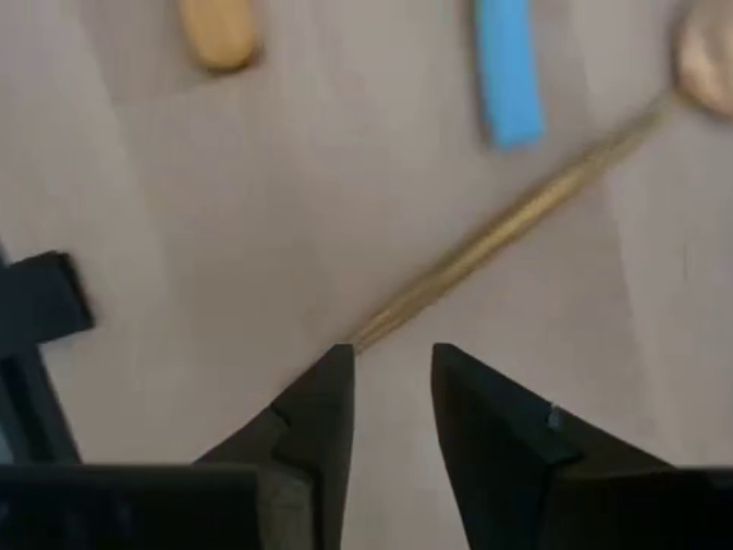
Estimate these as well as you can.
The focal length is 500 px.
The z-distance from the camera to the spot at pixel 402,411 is 17 centimetres.
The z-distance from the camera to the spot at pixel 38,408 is 15 centimetres.
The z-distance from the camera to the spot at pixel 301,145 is 15 centimetres.
